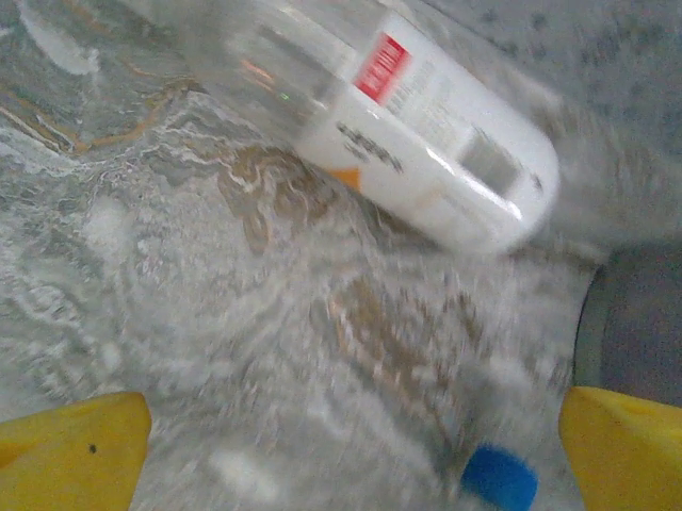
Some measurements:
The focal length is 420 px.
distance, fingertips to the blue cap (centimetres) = 13
